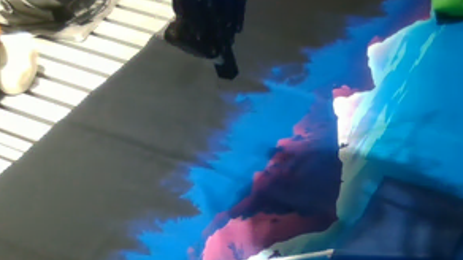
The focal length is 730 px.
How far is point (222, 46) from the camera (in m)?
0.795
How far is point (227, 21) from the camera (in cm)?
78.5
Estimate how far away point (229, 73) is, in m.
0.823
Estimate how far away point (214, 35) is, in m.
0.776
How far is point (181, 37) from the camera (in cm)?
73.6
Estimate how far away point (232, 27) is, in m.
0.802
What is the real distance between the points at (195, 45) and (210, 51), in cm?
2.5
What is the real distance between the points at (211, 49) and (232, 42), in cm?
3.6
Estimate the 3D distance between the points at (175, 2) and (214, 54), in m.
0.072
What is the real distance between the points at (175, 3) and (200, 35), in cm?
5.5
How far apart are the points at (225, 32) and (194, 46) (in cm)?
5.7
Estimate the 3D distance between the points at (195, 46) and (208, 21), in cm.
3.1
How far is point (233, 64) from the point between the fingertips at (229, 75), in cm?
1.8
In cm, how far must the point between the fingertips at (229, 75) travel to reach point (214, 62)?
3.0
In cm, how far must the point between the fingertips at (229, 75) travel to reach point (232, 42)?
4.4
